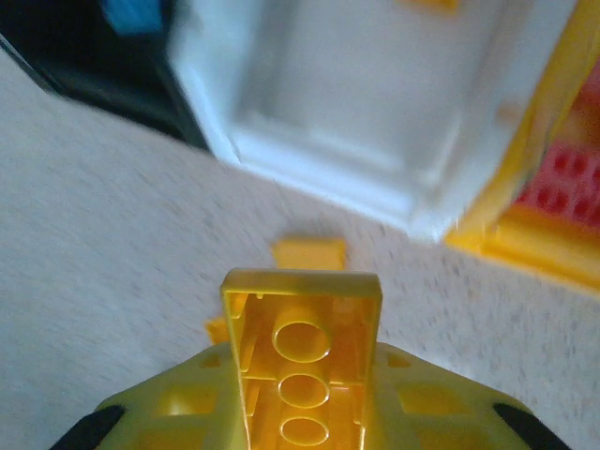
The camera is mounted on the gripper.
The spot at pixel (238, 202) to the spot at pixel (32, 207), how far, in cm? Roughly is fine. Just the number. 18
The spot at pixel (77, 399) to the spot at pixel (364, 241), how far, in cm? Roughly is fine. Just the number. 30
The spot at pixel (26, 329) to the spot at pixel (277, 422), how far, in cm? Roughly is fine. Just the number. 34
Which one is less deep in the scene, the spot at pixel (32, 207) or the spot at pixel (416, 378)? spot at pixel (416, 378)
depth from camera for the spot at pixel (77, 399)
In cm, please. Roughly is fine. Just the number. 33
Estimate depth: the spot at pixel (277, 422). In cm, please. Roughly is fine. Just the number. 8
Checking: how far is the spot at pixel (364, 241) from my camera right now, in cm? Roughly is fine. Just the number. 21
